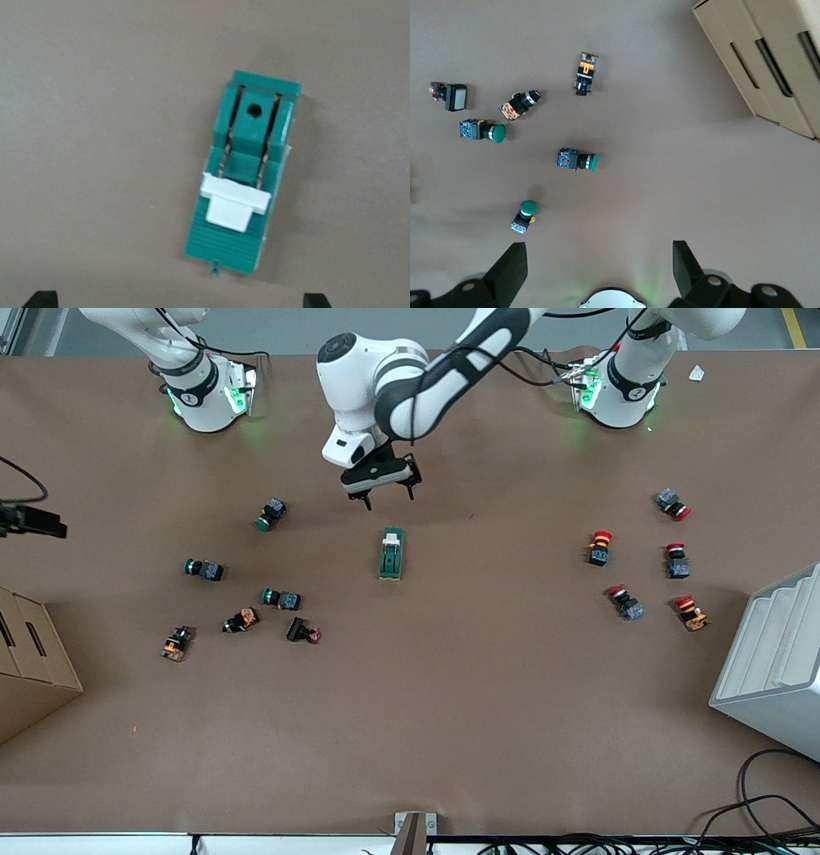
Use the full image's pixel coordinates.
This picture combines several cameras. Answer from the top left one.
Q: What is the distance between the camera and the point at column 285, row 207?
A: 27.6 centimeters B: 11.1 centimeters C: 17.5 centimeters D: 43.6 centimeters
A: A: 27.6 centimeters
Q: What is the distance between the camera and the switch seen at column 243, row 178?
A: 55.2 centimeters B: 121.2 centimeters C: 25.1 centimeters
A: C: 25.1 centimeters
Q: What is the distance between the camera and the point at column 56, row 241?
A: 29.5 centimeters B: 14.6 centimeters
A: A: 29.5 centimeters
Q: What is the distance between the camera and the point at column 166, row 258?
A: 16.6 centimeters B: 81.6 centimeters C: 48.0 centimeters D: 28.2 centimeters
A: D: 28.2 centimeters
Q: What is the distance between the camera and the point at column 328, row 277?
A: 26.6 centimeters B: 38.0 centimeters C: 54.4 centimeters
A: A: 26.6 centimeters
Q: What is the distance between the camera and the point at column 18, row 287?
A: 10.0 centimeters B: 17.1 centimeters C: 29.5 centimeters
A: C: 29.5 centimeters
